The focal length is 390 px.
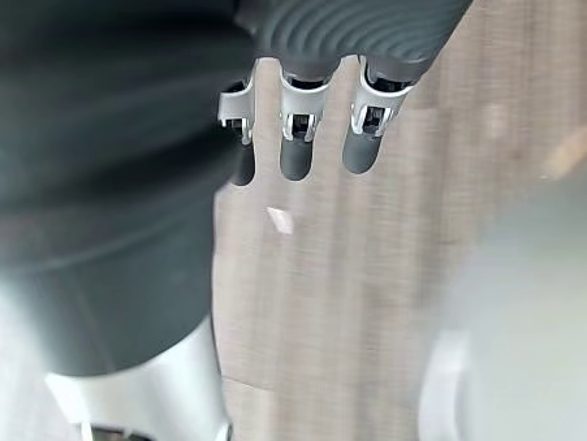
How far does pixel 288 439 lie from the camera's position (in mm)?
624

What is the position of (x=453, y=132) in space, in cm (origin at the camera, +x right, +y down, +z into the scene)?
(22.8, -12.7, 57.3)

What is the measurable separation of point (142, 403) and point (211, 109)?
5.0 cm

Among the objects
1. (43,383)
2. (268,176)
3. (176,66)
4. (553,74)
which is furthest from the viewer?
(43,383)

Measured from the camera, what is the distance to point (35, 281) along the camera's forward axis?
5.2cm

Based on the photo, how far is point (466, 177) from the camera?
559 millimetres

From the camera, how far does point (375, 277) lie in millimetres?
597

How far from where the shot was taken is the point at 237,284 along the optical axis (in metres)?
0.704

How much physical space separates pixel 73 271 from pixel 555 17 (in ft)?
2.225

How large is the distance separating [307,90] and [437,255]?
47.1 centimetres

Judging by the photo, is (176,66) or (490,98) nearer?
(176,66)

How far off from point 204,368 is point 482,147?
0.570m

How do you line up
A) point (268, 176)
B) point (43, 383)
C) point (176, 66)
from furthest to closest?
point (43, 383) → point (268, 176) → point (176, 66)

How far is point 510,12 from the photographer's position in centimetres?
56.2

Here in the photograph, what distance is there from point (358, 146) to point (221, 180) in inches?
4.55

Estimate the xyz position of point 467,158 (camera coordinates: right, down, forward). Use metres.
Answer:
(0.242, -0.087, 0.561)

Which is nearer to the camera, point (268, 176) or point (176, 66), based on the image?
point (176, 66)

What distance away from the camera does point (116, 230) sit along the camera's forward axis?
0.054m

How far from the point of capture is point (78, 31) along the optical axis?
4.2cm

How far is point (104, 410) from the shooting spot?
2.53 inches

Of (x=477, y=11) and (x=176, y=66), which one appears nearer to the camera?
(x=176, y=66)

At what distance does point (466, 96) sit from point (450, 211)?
0.545 feet

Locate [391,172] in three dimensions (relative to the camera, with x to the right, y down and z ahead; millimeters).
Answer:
(148, -73, 606)
